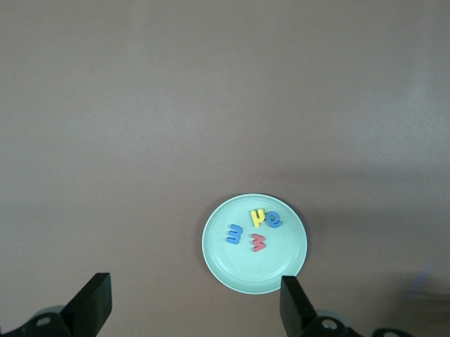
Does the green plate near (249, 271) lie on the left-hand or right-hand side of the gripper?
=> right
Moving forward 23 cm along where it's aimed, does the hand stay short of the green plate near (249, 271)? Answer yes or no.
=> yes
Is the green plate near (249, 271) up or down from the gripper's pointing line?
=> down
